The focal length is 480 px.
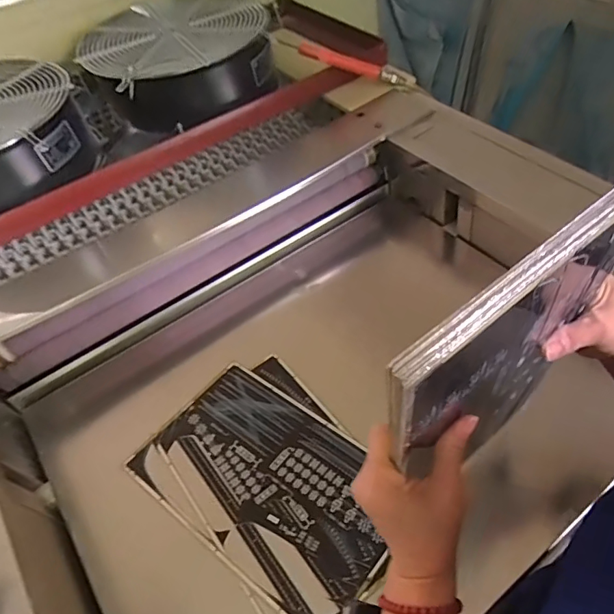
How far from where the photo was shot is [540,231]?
68.0cm

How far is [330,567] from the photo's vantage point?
0.49 m

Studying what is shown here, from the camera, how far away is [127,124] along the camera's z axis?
0.95 metres

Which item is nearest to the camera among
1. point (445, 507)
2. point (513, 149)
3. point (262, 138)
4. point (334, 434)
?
point (445, 507)

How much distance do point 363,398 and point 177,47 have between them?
79.5 cm

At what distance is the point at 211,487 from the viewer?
58.5 cm

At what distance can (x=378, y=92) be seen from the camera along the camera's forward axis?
3.087 feet

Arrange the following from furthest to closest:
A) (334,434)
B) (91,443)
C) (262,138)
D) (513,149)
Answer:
(262,138) → (91,443) → (513,149) → (334,434)

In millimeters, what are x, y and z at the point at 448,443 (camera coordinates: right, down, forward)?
(94, 91, 303)

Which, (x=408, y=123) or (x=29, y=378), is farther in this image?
(x=408, y=123)

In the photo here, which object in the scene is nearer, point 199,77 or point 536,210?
point 536,210

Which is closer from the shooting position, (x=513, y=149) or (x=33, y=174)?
(x=513, y=149)

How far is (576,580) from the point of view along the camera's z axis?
0.24 meters

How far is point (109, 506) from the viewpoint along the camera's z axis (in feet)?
2.66

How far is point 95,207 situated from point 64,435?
407 mm

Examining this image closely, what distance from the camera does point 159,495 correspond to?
595 millimetres

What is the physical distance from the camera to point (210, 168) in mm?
991

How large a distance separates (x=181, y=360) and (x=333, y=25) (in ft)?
2.52

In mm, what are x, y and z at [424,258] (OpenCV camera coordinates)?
(222, -89, 889)

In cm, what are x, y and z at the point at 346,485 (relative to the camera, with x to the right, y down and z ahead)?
(4.7, 21.0, 54.4)

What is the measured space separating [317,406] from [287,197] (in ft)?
1.21

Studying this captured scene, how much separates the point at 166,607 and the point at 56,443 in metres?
0.31

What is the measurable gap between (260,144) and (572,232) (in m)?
0.87
